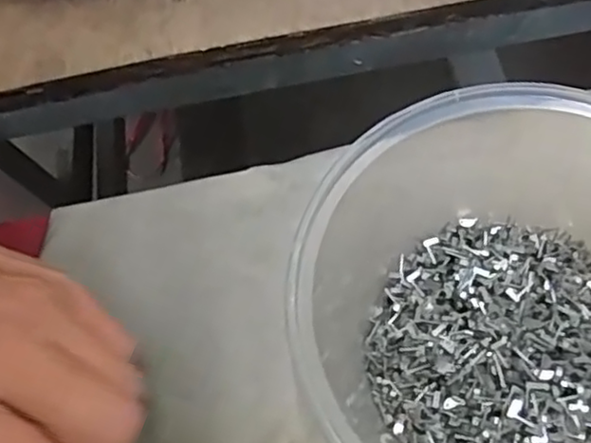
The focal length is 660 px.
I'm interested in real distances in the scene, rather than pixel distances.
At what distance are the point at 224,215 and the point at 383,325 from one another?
0.085 m

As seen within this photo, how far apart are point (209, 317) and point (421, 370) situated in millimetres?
84

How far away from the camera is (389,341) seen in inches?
9.91

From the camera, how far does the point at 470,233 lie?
10.22 inches

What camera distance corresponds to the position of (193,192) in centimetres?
30.3

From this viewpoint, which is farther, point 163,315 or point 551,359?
point 163,315

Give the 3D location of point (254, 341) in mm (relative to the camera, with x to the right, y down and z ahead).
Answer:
(-15, 46, 256)

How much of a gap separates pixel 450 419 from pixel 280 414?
0.061 meters

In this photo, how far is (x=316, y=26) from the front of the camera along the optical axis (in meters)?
0.289

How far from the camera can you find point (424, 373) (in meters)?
0.244

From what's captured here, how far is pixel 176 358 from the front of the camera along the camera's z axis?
25.6cm

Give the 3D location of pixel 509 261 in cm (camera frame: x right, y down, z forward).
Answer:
(8.2, 1.5, 24.7)

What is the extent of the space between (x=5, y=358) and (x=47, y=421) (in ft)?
0.071

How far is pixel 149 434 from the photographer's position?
250mm

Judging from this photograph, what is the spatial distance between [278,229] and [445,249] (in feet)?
0.235

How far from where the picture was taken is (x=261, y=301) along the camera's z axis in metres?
0.264

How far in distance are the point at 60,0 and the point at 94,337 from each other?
0.177 m

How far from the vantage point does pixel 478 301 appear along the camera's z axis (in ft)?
0.788

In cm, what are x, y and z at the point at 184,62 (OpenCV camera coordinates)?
(-4.9, -7.2, 30.0)
